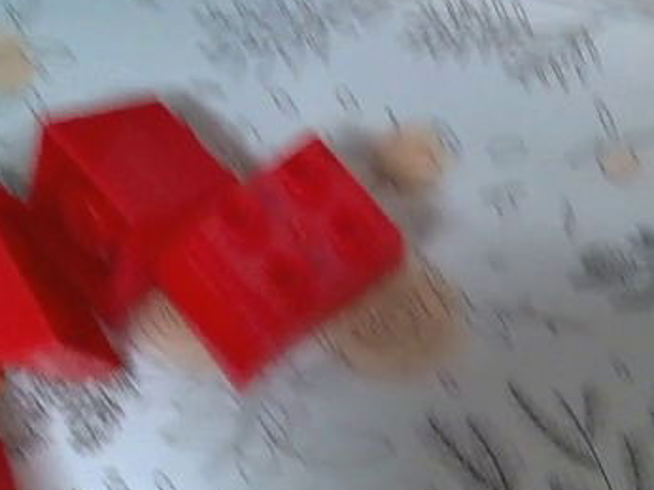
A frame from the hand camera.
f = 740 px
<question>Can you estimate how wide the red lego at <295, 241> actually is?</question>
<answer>I'd say 33 mm.</answer>
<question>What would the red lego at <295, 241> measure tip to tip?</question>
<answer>Maybe 47 mm.</answer>
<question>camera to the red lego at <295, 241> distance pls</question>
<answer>Estimated at 149 mm.</answer>
